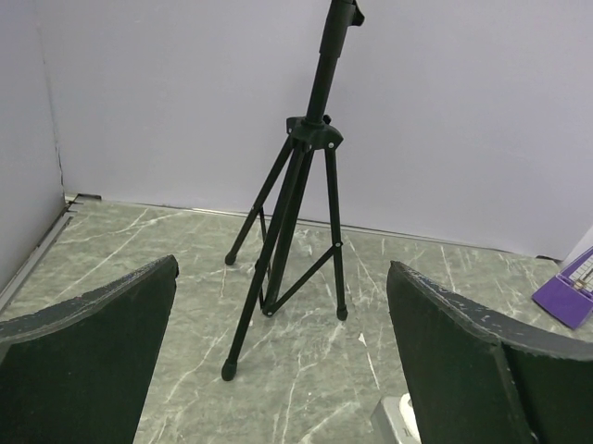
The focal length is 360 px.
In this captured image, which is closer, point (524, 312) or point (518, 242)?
point (524, 312)

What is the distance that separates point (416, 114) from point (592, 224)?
1.881 ft

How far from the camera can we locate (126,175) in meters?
0.716

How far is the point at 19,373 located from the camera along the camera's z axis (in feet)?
0.214

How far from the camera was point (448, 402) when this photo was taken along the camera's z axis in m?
0.088

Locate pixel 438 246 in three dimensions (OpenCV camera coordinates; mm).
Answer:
(338, 52, 853)

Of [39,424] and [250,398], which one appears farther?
[250,398]

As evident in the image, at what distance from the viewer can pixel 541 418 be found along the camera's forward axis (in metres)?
0.059

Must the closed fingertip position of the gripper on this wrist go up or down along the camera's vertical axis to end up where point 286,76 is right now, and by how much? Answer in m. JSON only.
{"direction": "up", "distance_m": 0.278}

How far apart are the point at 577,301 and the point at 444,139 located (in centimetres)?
40.3

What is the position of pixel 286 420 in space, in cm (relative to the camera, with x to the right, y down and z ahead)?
(-1.0, 23.9, 43.9)

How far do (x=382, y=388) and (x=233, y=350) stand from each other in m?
0.218

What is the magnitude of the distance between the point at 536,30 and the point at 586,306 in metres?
0.513

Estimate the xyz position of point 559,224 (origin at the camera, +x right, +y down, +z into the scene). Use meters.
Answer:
(0.645, 0.000, 0.877)

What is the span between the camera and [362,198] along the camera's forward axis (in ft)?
2.619

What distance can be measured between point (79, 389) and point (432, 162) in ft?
2.545

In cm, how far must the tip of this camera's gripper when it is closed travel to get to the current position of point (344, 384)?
40.9

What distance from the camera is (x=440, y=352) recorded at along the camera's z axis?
0.093 metres

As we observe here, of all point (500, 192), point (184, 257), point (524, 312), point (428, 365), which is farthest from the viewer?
point (500, 192)

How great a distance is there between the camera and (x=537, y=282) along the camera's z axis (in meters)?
0.820

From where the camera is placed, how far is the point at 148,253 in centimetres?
62.2

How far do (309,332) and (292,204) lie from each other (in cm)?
22.1

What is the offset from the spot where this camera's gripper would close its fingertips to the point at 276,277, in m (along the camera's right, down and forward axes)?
(-0.021, 0.059, 0.372)

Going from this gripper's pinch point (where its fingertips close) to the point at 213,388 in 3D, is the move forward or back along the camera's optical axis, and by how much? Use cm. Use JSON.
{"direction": "forward", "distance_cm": 30.2}

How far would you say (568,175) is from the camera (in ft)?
2.616

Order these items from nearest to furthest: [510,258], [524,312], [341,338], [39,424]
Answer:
[39,424] → [341,338] → [524,312] → [510,258]

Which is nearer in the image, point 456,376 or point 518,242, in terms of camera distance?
point 456,376
